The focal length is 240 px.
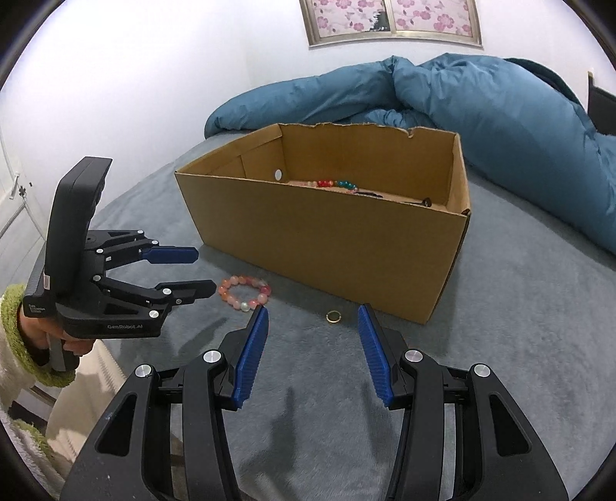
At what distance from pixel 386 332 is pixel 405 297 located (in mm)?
86

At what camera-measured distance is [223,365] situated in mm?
73

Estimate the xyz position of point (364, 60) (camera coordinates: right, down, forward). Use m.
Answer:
(0.383, -1.495, 1.353)

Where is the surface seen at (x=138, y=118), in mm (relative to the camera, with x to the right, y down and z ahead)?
(-1157, -879, 1030)

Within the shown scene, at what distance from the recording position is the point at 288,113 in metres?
0.648

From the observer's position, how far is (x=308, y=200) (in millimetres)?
155

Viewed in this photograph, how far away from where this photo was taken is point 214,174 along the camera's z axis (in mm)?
287

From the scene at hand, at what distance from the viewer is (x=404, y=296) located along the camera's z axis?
171 mm

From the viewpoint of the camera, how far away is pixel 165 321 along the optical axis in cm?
21.2

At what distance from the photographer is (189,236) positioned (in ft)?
1.084

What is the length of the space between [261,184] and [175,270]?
0.194m

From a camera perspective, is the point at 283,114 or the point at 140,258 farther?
the point at 283,114

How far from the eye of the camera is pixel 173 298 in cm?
15.6

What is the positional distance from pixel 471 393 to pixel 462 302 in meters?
0.163

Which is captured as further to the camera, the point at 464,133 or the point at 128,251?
the point at 464,133

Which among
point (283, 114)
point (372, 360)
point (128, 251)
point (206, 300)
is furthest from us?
point (283, 114)

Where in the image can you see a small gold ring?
(333, 317)

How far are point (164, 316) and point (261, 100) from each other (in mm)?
802

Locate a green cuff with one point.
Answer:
(11, 326)
